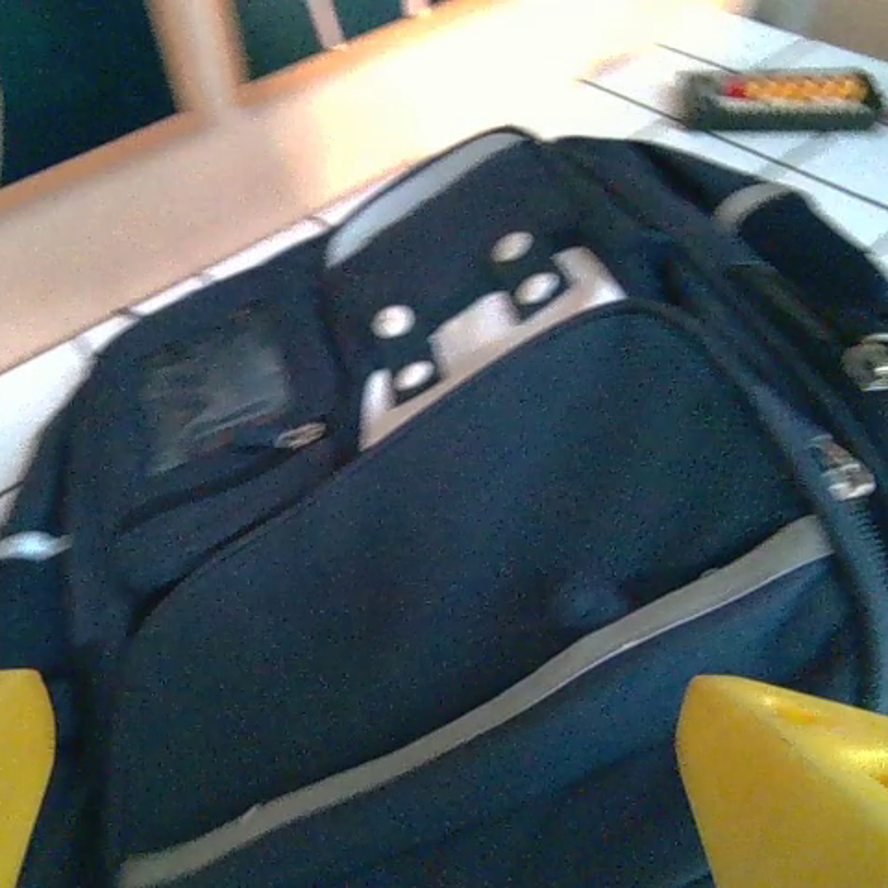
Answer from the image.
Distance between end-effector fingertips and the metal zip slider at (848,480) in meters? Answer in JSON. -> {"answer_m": 0.134}
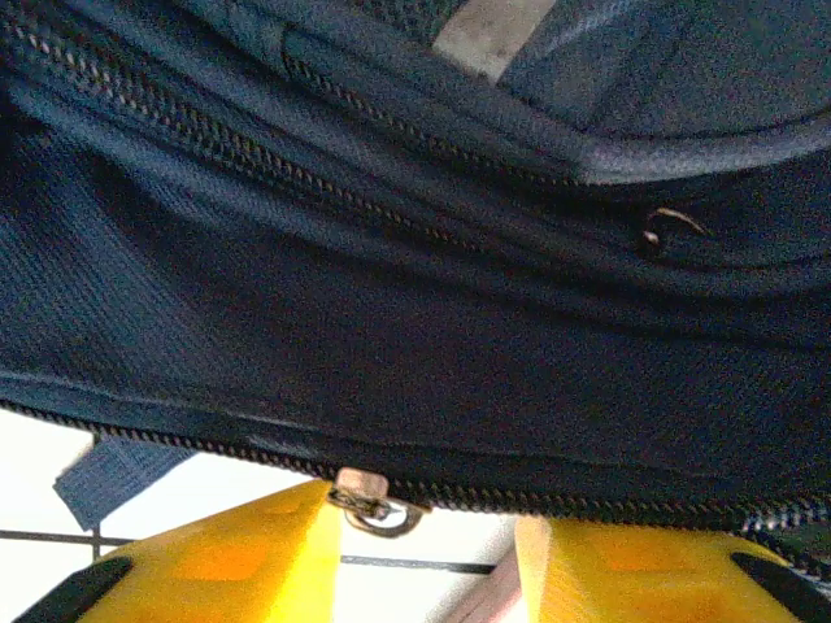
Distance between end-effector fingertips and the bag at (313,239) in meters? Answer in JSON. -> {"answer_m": 0.057}
